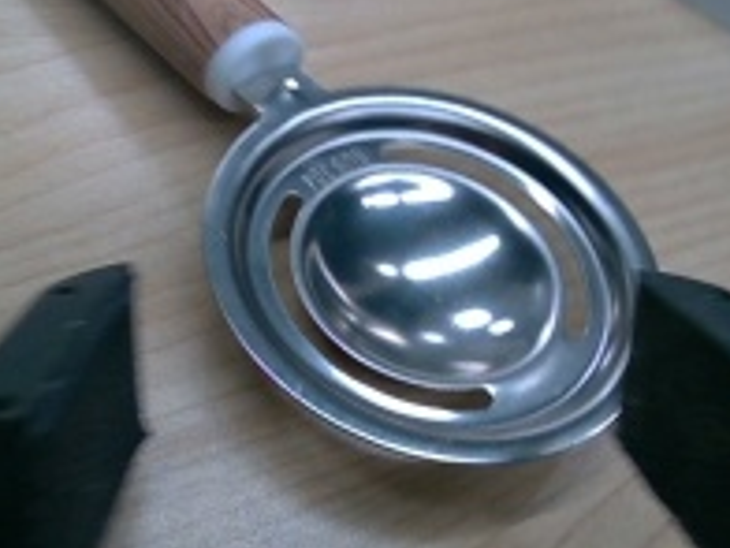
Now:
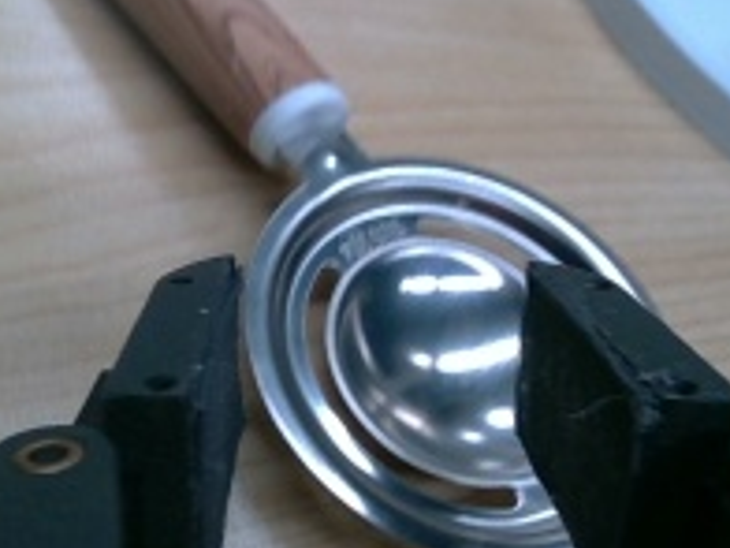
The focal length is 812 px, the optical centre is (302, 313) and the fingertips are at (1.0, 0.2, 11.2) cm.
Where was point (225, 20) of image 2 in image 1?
out of view
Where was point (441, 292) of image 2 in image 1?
[405, 207]
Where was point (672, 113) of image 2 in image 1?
out of view
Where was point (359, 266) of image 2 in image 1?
[322, 195]
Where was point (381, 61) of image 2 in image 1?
out of view
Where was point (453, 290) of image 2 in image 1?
[417, 204]
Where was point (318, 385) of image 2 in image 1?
[289, 315]
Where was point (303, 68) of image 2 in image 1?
[253, 9]
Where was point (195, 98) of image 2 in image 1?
[158, 56]
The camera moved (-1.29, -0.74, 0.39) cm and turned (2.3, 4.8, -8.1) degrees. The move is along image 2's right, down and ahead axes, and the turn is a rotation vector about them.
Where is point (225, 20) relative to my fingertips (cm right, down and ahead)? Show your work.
Match in image 1: out of view, so can't triangulate
Depth ~ 14.2 cm
Right of the camera = (x - centre x) * depth / focal length = (225 - 302) * 14.2 / 812 = -1.3 cm
Down from the camera = (y - centre y) * depth / focal length = (20 - 313) * 14.2 / 812 = -5.1 cm
Offset = (right, down, depth) - fingertips = (-1.3, -5.1, 14.2) - (1.0, 0.2, 11.2) = (-2.3, -5.3, 3.0) cm
Would closing now pinch that exact spot? no
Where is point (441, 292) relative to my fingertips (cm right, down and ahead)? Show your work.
Match in image 1: (405, 207)
Lens distortion: small
Without the rotation = (405, 207) rotated by (-2.3, -4.8, 8.1) degrees = (348, 251)
Disparity in x = 348 - 441 = -93 px
Pixels from centre = 348 - 302 = 46 px
Depth = (focal length * move right - pixels from centre * move ahead) / disparity = (812 * (-1.29) - 46 * 0.39) / (-93) = (-1047.48 - 17.94) / (-93) = -1065.42 / (-93) = 11.5 cm
Right of the camera = (x - centre x) * depth / focal length = (441 - 302) * 11.5 / 812 = 2.0 cm
Down from the camera = (y - centre y) * depth / focal length = (292 - 313) * 11.5 / 812 = -0.3 cm
Offset = (right, down, depth) - fingertips = (2.0, -0.3, 11.5) - (1.0, 0.2, 11.2) = (1.0, -0.5, 0.3) cm
Would closing now pinch that exact spot? yes
